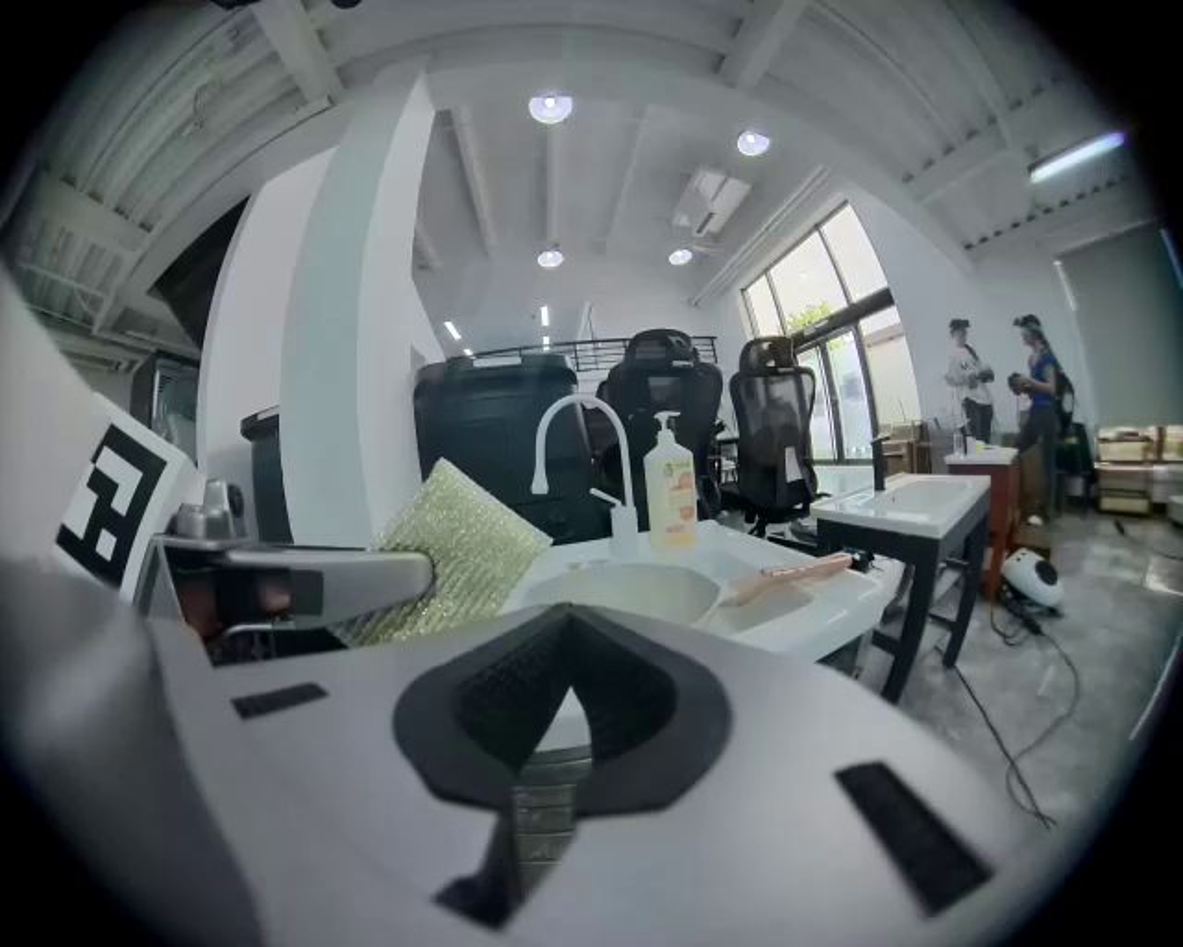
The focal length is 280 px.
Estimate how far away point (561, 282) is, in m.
4.701
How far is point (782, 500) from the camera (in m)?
1.093
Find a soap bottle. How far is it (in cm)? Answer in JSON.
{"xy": [671, 491], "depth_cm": 57.1}
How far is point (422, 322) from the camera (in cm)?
273.6
